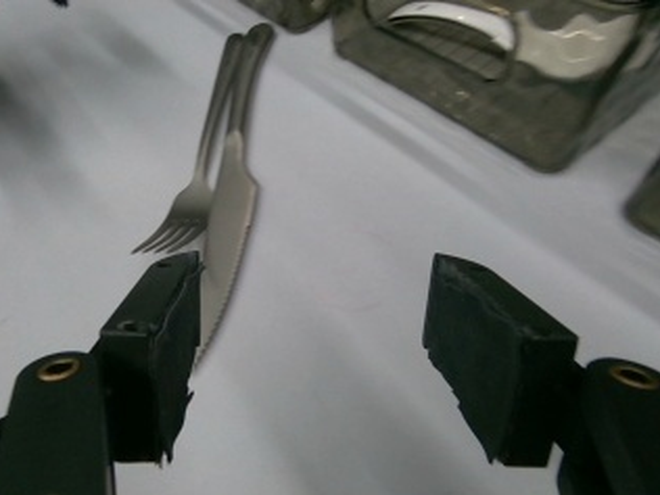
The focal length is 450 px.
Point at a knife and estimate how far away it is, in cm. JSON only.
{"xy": [230, 216], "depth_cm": 21.6}
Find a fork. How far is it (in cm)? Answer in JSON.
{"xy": [184, 224], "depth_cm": 22.0}
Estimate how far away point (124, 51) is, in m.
0.32
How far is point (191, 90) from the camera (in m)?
0.28
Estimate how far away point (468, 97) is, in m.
0.21
